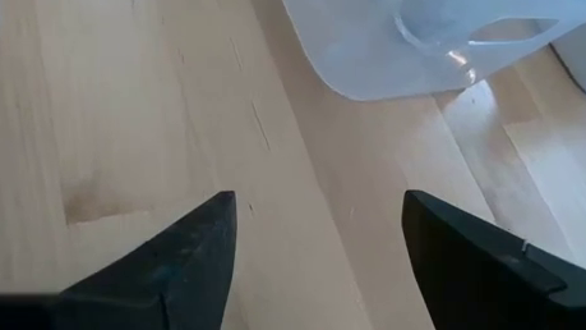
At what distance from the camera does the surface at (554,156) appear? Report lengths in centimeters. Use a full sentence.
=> The distance between the lens and the surface at (554,156) is 26.8 cm.
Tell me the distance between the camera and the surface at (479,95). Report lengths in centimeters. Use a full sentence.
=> The surface at (479,95) lies at roughly 26.3 cm from the camera.
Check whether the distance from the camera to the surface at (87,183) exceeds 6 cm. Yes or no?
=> yes
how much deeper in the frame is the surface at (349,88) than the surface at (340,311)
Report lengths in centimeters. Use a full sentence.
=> The depth of the surface at (349,88) exceeds that of the surface at (340,311) by 5.2 cm.
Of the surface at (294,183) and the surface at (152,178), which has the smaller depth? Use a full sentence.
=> Out of the surface at (294,183) and the surface at (152,178), closest to the camera is the surface at (152,178).
